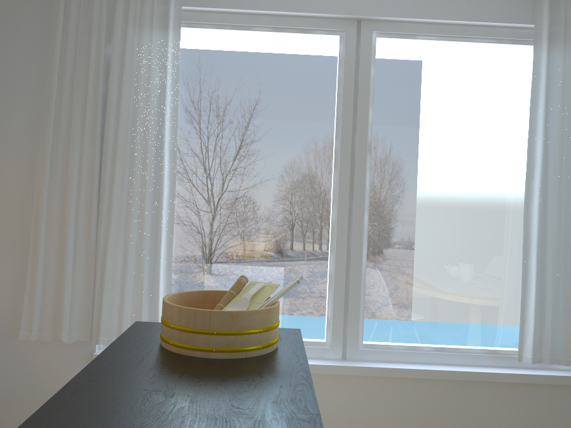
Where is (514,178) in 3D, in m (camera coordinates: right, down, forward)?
(1.30, -0.20, 3.22)

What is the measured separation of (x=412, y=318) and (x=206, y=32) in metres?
2.00

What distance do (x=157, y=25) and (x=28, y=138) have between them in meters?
0.94

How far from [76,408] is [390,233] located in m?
2.27

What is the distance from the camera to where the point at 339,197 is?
3.17m

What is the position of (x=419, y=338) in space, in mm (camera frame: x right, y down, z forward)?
(755, 702, 3230)

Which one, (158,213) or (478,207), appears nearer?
(158,213)

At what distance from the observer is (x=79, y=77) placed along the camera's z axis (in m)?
2.99

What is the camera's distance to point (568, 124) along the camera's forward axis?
3046mm

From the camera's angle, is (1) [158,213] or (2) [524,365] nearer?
(1) [158,213]

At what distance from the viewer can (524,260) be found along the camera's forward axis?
3118mm

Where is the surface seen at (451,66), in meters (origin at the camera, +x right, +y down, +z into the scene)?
(0.95, -0.84, 3.20)

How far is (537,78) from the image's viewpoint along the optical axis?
309cm

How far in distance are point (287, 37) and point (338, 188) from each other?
912mm

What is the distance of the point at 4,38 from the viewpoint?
303 centimetres

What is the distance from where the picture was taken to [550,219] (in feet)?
10.1

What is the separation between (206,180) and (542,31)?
2.04 m

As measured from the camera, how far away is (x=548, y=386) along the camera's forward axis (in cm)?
316

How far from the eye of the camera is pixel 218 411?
1.24 metres

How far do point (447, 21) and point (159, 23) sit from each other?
1.60m

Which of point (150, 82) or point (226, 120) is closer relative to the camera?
point (150, 82)
